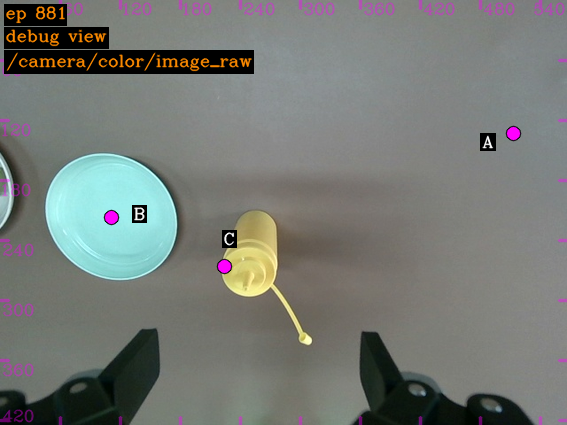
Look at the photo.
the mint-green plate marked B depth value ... 21.0 inches
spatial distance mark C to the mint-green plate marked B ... 10.2 inches
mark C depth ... 15.2 inches
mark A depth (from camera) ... 20.0 inches
